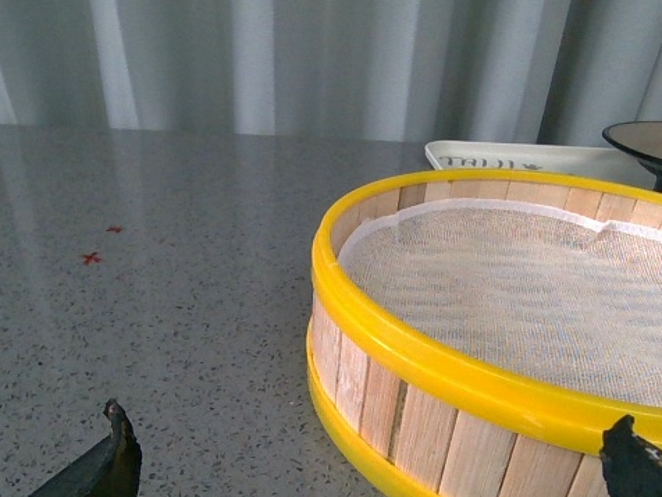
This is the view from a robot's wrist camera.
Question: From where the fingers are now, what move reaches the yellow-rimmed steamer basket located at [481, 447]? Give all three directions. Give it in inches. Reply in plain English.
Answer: The move is 1.6 inches right, 1.7 inches down and 1.9 inches forward.

